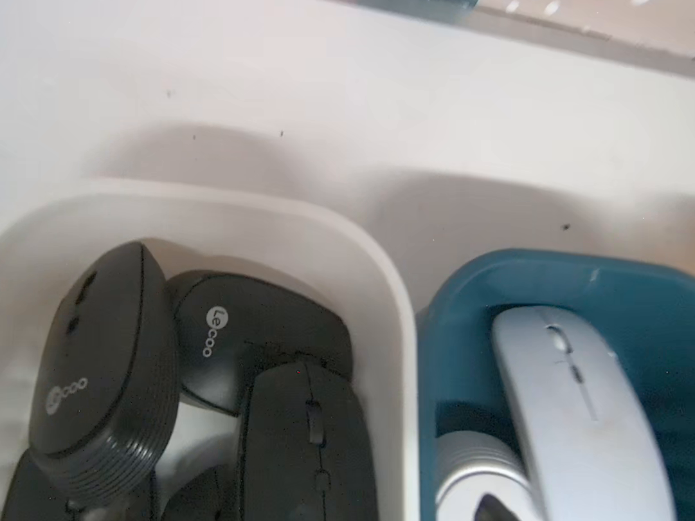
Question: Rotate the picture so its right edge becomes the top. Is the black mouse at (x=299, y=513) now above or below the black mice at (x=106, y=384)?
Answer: above

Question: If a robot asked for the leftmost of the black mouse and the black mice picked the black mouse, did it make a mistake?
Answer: yes

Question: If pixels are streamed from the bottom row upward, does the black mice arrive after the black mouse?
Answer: yes

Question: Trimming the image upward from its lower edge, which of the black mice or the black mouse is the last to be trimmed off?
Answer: the black mice

